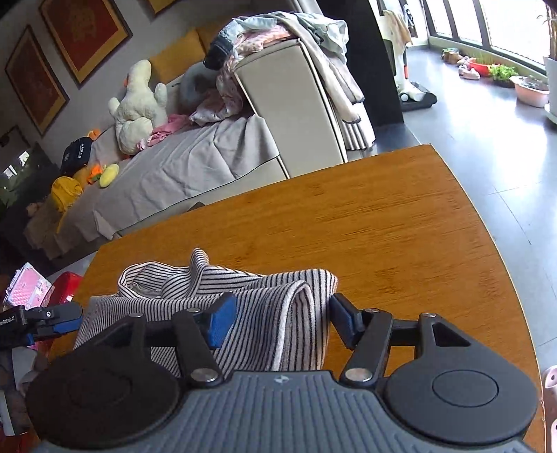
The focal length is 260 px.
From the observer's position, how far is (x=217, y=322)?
3.90 inches

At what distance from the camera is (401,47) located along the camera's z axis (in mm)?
1199

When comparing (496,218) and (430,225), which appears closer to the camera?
(430,225)

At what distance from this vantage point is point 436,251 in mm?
162

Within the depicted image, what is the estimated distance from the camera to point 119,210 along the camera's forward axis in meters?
1.19

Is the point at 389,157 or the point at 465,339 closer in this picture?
the point at 465,339

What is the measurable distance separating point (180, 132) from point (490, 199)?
4.555 feet

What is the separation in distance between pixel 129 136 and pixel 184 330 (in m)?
1.71

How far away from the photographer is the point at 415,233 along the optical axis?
0.18m

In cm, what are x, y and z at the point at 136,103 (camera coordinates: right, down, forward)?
(-85.3, -74.8, 127.9)

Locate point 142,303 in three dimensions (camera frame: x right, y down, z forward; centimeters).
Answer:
(-9.9, 5.5, 16.5)

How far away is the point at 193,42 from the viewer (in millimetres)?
1243

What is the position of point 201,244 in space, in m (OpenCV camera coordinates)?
(-0.086, 0.020, 0.285)

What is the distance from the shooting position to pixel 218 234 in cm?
28.6

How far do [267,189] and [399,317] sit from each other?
21.0cm

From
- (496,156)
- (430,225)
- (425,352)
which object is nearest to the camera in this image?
(425,352)

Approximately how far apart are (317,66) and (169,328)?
0.90 meters

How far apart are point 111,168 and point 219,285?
1.59 metres

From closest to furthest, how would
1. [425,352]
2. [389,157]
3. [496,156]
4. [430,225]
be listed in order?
[425,352]
[430,225]
[389,157]
[496,156]

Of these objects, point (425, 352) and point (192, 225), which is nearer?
point (425, 352)

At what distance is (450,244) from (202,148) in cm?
92.9

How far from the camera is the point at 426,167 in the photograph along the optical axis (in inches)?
8.87

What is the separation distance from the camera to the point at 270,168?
3.184 feet
